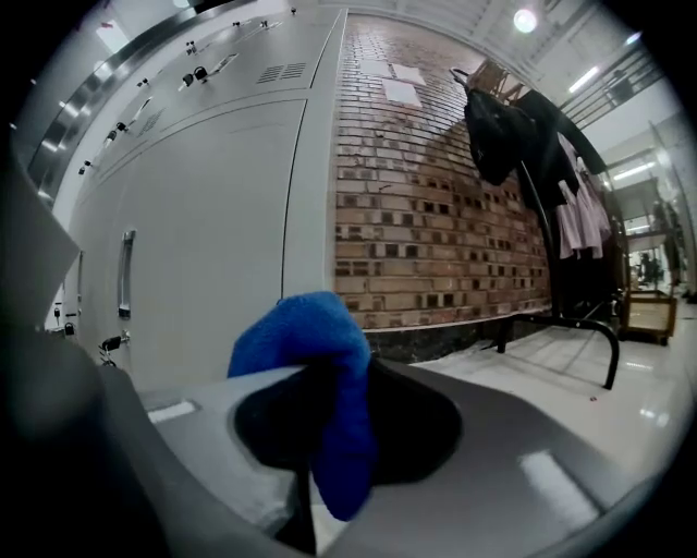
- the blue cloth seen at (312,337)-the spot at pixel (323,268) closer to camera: the blue cloth seen at (312,337)
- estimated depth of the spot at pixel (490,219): 626 mm
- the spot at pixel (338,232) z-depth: 562 mm
